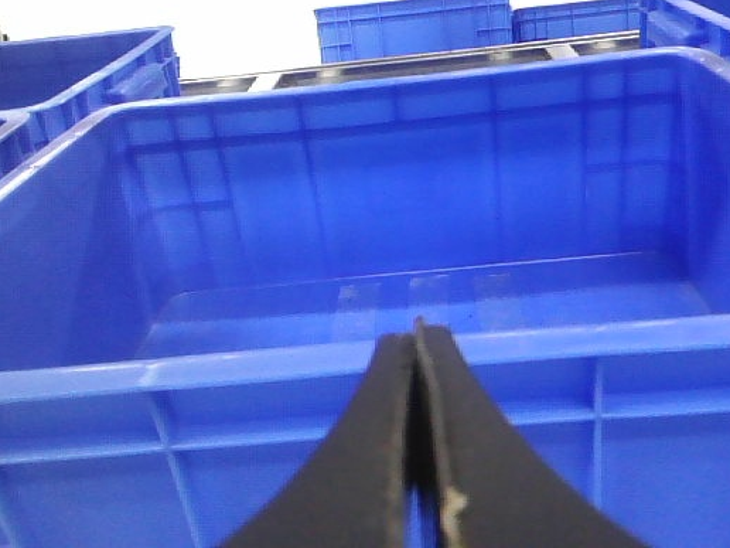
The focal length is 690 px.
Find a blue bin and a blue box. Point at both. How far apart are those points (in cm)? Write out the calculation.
Blue bin: pixel (464, 20), depth ≈ 156.8 cm
Blue box: pixel (709, 23), depth ≈ 59.0 cm
Gap in the image plane ≈ 27.0 cm
Depth gap = 156.8 - 59.0 = 97.8 cm
Total distance = √(gap in the image plane² + depth gap²) = √(27.0² + 97.8²) = 101.5 cm
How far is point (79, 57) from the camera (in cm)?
82.6
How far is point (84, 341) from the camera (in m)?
0.435
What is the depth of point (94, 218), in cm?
46.3
